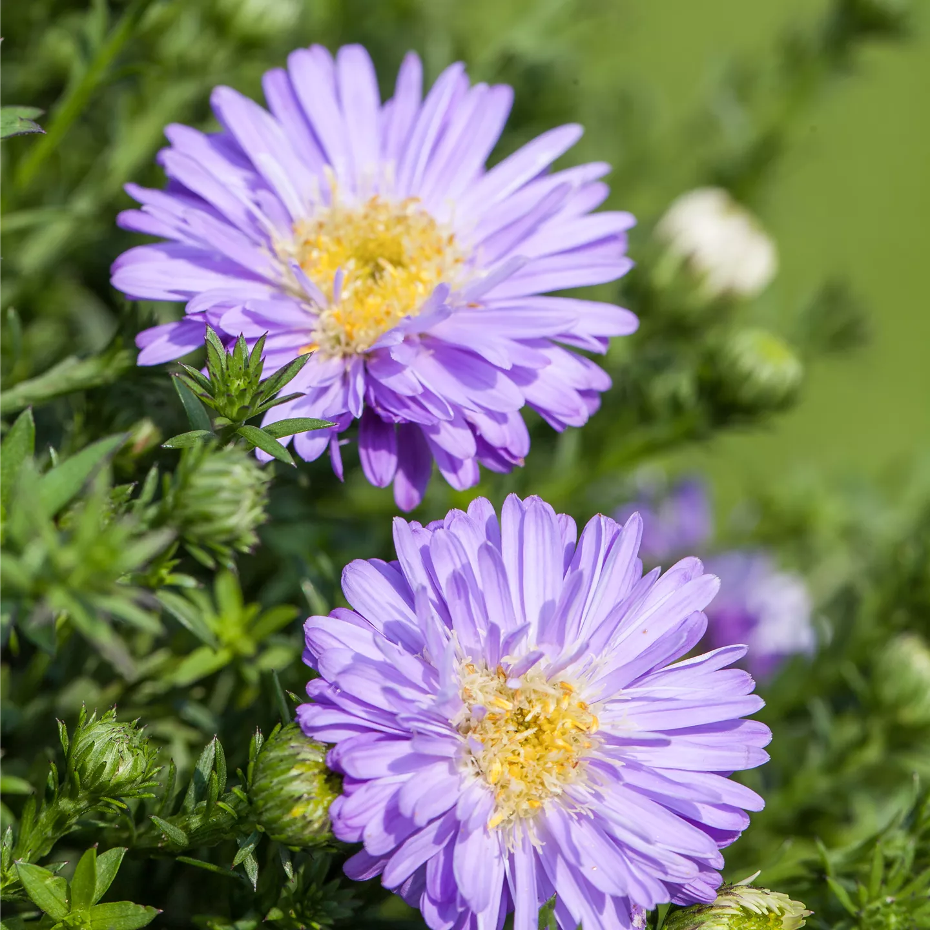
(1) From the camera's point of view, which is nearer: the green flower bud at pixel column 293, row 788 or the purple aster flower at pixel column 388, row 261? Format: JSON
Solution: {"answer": "green flower bud"}
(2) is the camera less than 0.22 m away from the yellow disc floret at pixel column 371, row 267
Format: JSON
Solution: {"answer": true}
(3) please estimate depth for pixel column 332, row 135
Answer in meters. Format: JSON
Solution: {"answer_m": 0.12}
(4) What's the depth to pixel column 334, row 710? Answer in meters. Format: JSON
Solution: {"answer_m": 0.09}
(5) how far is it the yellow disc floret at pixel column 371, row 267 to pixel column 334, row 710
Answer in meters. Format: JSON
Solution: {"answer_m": 0.04}
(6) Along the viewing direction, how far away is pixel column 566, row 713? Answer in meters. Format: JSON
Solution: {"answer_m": 0.10}
